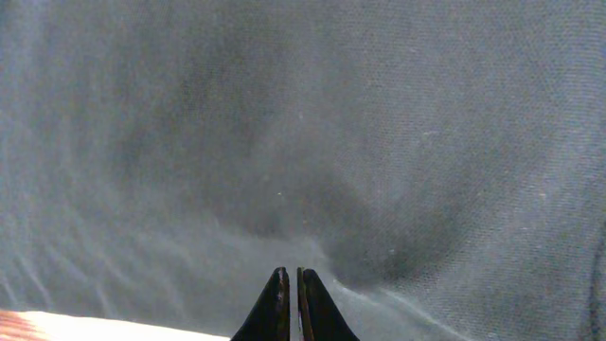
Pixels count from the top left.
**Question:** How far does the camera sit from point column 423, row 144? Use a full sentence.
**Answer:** Point column 423, row 144 appears at a camera distance of 9.4 cm.

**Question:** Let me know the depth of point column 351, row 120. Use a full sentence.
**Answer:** The z-distance from the camera to point column 351, row 120 is 10.0 cm.

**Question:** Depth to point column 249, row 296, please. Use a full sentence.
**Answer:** Measured from the camera, point column 249, row 296 is 13.9 cm away.

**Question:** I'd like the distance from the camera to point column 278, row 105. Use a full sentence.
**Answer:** Looking through the camera, point column 278, row 105 is about 10.7 cm away.

